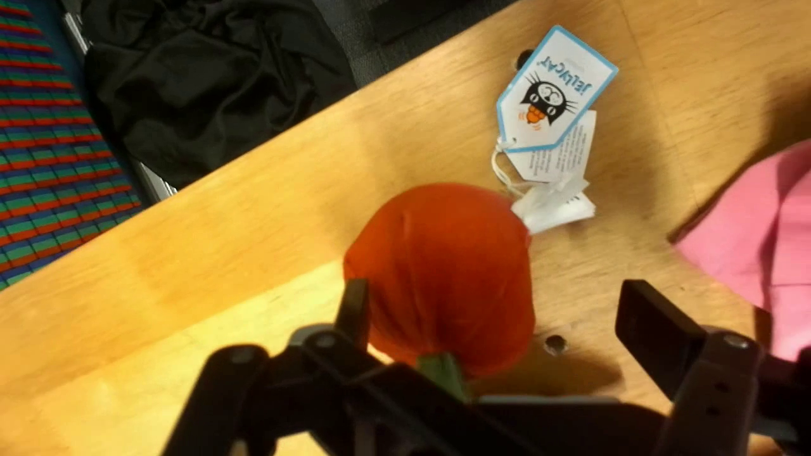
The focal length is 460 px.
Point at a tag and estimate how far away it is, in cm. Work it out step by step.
Pixel: (561, 80)
Endpoints: (516, 74), (577, 121)
Apparent span = √((577 − 516)² + (121 − 74)²) = 77 px
Real span ≈ 3.2 cm
Distance = focal length × real span / apparent span = 460 × 3.2 / 77 = 19.1 cm
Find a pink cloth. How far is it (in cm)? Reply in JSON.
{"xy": [747, 242], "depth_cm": 19.7}
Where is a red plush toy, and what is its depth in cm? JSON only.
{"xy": [438, 251], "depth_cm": 15.2}
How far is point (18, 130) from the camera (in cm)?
86.2
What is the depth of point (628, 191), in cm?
20.3
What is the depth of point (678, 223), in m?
0.204
